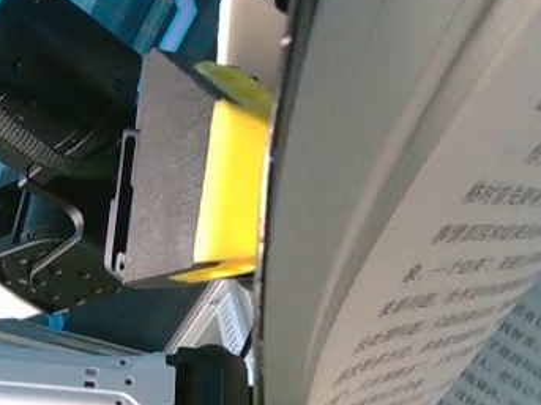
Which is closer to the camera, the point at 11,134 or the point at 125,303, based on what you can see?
the point at 11,134

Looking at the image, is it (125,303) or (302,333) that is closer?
(302,333)

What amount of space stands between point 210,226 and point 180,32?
1.912 feet

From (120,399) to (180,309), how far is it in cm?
42.6

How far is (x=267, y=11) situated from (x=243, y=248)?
0.347 ft

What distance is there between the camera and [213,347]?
1.753ft

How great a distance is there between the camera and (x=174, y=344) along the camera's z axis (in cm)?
88.9

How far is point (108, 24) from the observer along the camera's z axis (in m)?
0.65

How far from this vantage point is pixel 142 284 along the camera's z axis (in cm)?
15.8

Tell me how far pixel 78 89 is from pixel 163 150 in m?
0.10

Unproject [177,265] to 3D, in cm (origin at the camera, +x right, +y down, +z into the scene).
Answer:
(-2.1, 1.4, 13.8)

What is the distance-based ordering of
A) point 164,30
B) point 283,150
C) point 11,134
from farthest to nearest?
point 164,30, point 11,134, point 283,150

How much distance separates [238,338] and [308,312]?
2.264 ft

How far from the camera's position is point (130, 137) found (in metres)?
0.17

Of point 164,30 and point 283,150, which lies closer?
point 283,150

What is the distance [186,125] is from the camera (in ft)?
0.45

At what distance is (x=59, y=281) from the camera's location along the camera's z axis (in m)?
0.29

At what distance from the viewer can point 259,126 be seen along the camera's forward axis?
128 millimetres

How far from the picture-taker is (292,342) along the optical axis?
0.228 feet

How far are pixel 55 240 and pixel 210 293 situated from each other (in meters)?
0.58

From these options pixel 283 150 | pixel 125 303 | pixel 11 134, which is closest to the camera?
pixel 283 150

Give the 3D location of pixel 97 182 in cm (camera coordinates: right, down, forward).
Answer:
(-8.0, -0.9, 28.4)

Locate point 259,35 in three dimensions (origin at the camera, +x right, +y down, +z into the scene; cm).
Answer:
(-0.4, -5.6, 20.9)
